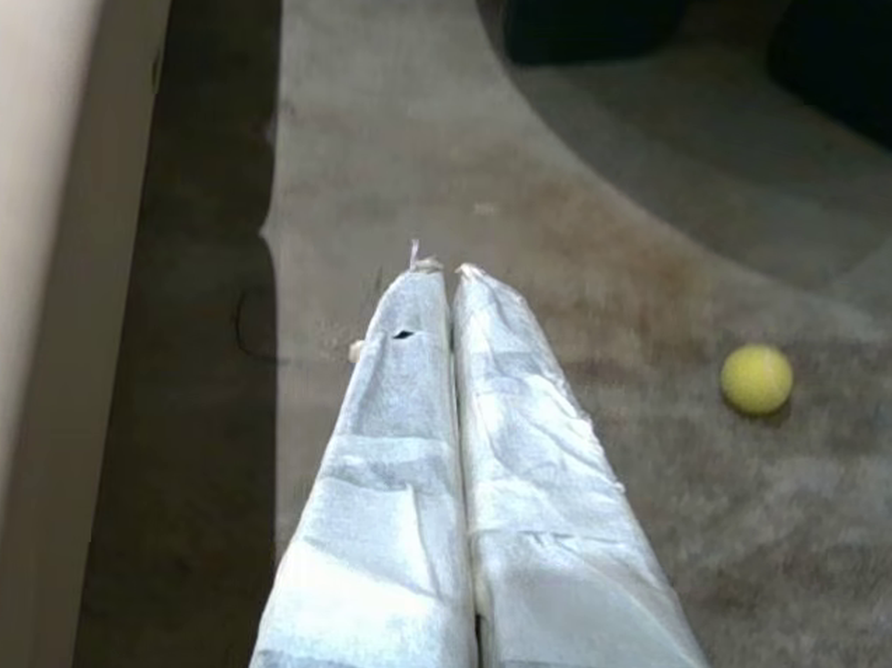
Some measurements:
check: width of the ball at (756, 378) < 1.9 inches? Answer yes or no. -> no
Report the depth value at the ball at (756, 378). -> around 868 millimeters
